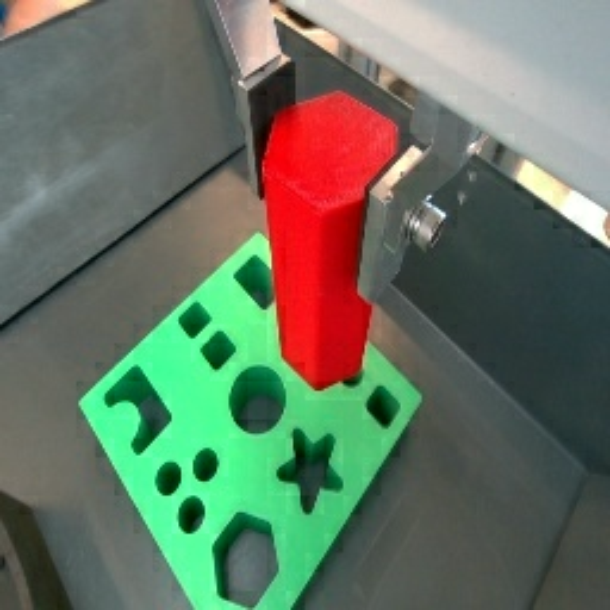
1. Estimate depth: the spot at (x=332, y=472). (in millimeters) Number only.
326
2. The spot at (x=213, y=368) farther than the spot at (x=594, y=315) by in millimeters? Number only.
82
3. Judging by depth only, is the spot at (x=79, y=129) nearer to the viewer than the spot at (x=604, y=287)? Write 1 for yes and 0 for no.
0
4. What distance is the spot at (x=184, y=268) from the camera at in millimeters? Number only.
478
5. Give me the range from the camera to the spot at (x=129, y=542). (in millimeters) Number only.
336
